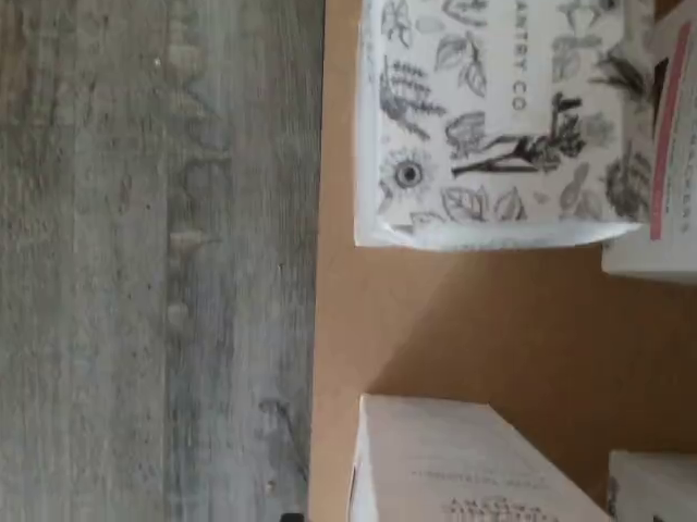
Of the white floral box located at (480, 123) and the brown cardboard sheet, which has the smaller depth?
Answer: the white floral box
